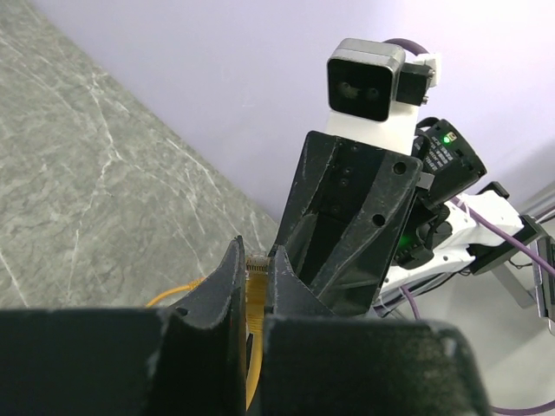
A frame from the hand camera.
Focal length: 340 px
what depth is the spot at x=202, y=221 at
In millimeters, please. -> around 578 millimeters
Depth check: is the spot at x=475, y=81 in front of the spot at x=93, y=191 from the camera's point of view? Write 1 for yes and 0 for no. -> 0
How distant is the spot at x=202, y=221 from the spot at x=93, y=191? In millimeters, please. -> around 177 millimeters
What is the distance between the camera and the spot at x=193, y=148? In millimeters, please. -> around 725 millimeters
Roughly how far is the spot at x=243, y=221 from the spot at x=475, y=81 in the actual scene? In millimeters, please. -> around 482 millimeters
